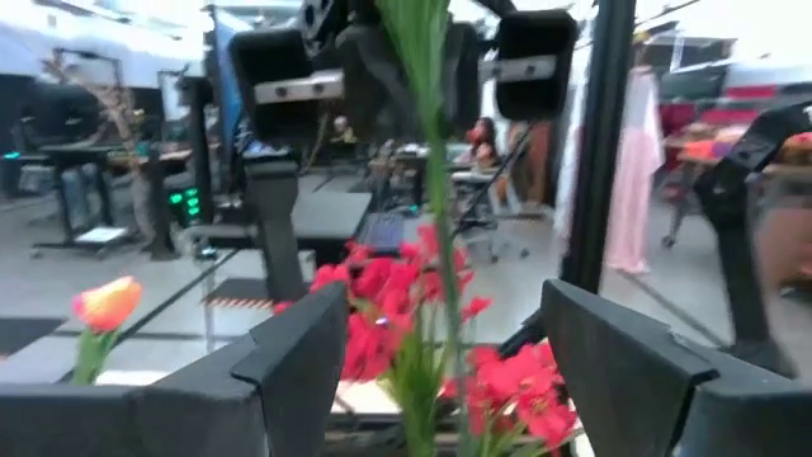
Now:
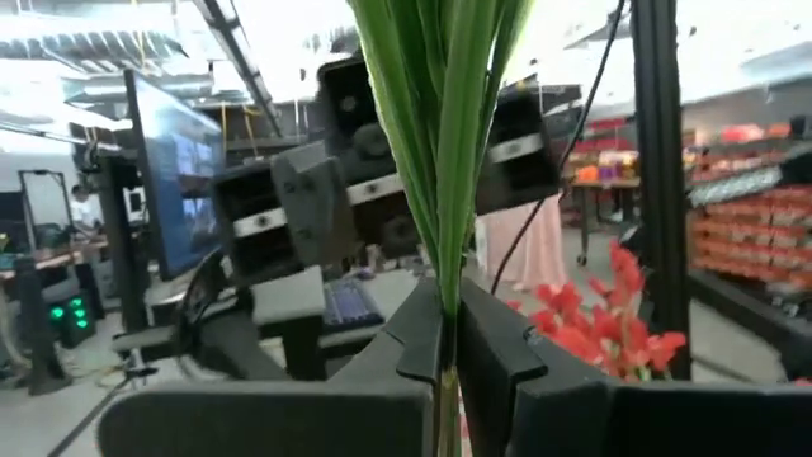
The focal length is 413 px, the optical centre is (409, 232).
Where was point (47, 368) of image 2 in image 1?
[164, 242]
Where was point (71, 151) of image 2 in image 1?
[202, 58]
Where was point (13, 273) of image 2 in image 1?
[146, 159]
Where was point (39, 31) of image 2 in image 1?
out of view
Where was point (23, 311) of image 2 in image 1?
[151, 192]
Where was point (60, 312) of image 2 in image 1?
[178, 198]
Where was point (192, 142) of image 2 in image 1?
hidden
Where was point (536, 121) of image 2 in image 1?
moved
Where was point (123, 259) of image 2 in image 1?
[200, 164]
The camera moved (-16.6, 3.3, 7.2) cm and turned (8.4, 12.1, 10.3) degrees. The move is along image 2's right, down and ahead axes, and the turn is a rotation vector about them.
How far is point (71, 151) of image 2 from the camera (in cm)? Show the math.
Same point in image 1: (202, 58)
Lens distortion: small
With the camera's turn undone = (202, 58) rotated by (-8.4, -12.1, -10.3) degrees = (65, 157)
Disparity in x = 65 − 71 = -6 px, too small to triangulate
Estimated depth ≈ 459.1 cm
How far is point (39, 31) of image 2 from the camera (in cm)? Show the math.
Same point in image 1: out of view, so can't triangulate
Estimated depth ≈ 334.2 cm
